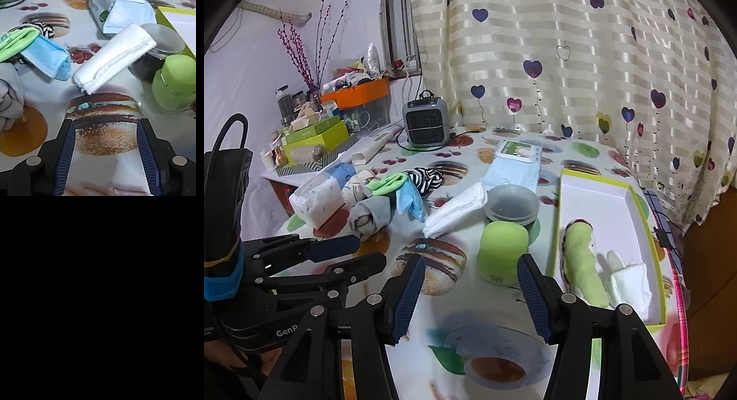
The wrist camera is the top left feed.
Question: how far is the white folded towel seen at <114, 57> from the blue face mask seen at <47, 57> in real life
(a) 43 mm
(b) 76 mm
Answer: b

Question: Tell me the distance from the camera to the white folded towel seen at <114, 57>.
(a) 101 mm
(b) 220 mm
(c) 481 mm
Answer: b

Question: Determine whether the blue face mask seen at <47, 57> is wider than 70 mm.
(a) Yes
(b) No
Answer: b

